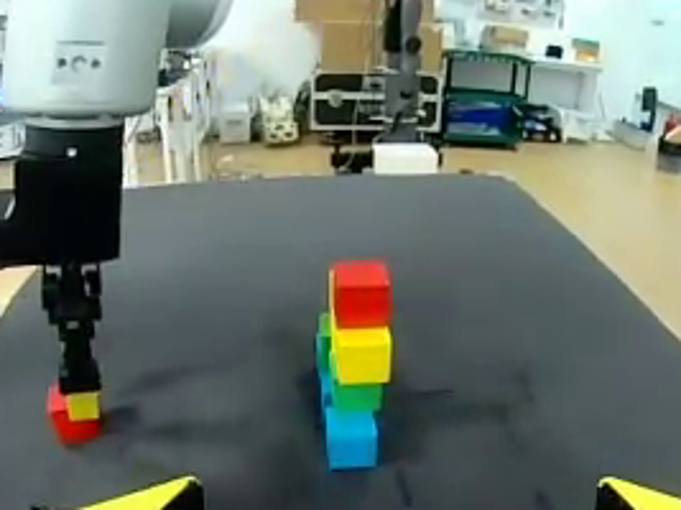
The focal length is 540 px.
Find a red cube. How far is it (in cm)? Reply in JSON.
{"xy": [360, 284], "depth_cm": 30.1}
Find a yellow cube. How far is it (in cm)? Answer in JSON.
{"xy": [360, 353], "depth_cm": 30.8}
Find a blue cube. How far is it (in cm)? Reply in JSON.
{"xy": [348, 429], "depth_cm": 32.3}
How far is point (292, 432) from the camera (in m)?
0.358
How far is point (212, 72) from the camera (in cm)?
373.8
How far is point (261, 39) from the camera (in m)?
3.767
